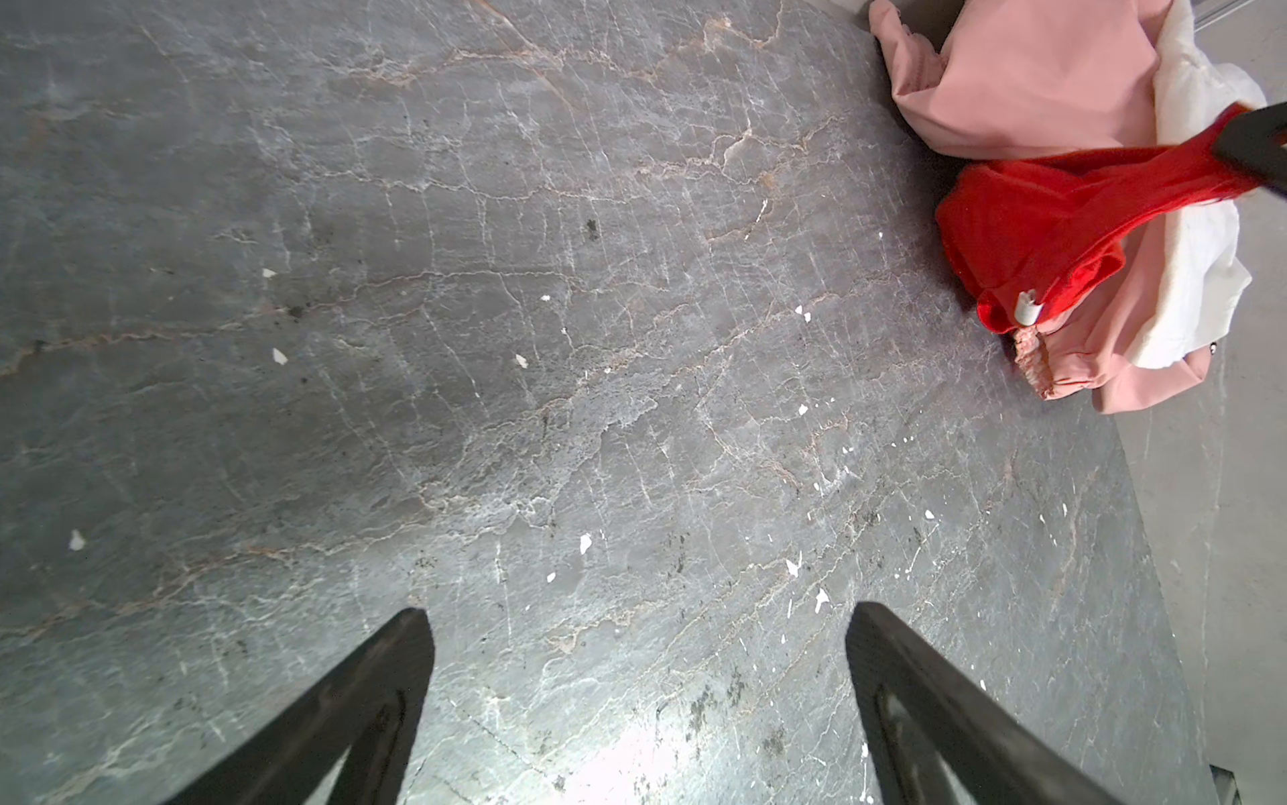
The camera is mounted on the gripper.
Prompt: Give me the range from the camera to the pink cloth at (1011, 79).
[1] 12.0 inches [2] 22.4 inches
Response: 1

